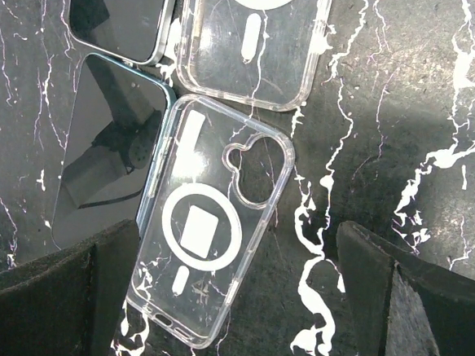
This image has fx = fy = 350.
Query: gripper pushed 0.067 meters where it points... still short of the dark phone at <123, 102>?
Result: Yes.
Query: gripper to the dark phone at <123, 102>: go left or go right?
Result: Left.
